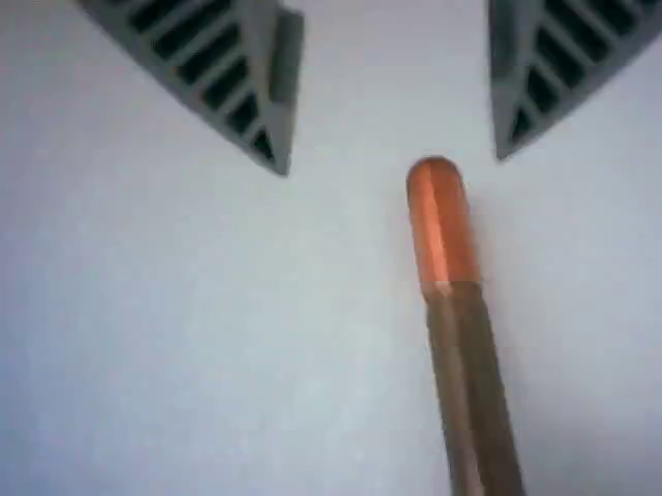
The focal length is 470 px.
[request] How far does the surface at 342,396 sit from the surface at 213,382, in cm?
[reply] Somewhere around 6.2 centimetres.
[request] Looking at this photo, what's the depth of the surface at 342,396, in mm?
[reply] 224 millimetres or so.
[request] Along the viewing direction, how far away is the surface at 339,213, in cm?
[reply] I'd say 19.0 centimetres.
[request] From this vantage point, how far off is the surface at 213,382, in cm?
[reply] Approximately 22.3 centimetres.
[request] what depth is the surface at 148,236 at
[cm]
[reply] The camera is 19.4 centimetres from the surface at 148,236.
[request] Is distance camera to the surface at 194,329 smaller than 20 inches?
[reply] yes
